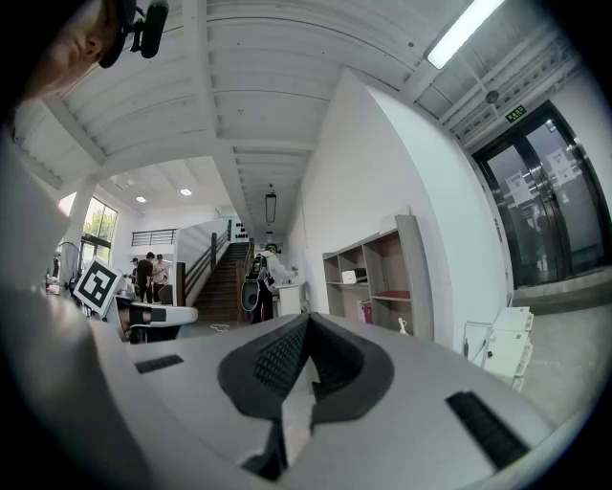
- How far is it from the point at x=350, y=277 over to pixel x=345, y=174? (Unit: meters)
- My estimate is 0.8 metres.
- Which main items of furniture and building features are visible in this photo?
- A shelving unit, a staircase, glass doors, windows and ceiling lights.
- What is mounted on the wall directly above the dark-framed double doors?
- A green sign.
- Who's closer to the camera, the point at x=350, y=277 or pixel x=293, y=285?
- the point at x=350, y=277
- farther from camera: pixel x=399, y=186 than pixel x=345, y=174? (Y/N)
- N
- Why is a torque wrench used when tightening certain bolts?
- It allows a bolt to be tightened to a specified torque, which helps to avoid over-tightening or under-tightening.
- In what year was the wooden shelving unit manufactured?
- The photo does not show that.
